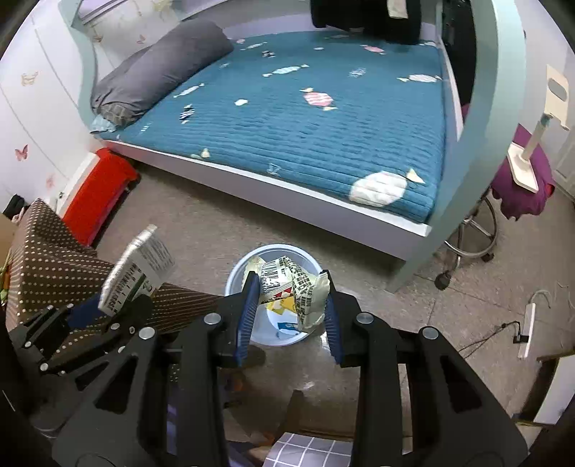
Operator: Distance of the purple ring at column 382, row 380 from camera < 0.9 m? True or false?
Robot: I can't spot any purple ring.
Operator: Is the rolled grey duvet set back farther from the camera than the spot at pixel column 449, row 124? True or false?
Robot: True
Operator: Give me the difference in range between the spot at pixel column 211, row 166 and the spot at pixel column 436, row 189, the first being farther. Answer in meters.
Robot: Just about 0.213 m.
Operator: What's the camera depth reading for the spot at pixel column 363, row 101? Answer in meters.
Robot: 0.495 m or so.
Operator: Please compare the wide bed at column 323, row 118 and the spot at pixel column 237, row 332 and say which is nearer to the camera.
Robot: The closer one is the spot at pixel column 237, row 332.
